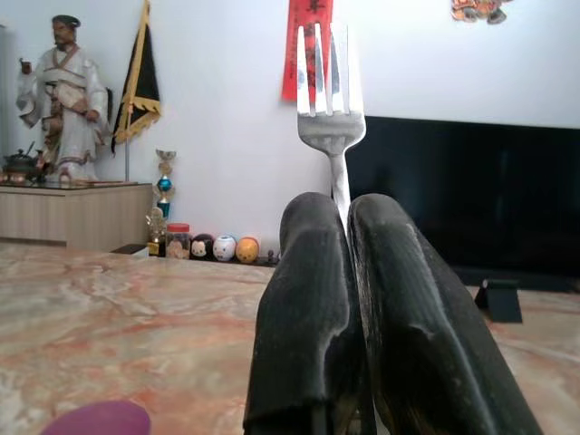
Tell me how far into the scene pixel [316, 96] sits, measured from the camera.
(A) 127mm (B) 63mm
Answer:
(A)
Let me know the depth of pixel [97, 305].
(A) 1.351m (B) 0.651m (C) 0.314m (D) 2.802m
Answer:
(B)
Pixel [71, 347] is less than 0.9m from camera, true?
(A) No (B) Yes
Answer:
(B)
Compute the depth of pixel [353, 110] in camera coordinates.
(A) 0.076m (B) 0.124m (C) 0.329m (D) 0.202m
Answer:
(B)
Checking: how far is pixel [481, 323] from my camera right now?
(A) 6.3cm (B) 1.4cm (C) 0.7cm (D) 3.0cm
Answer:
(A)
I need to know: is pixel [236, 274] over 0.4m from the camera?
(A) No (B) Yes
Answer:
(B)
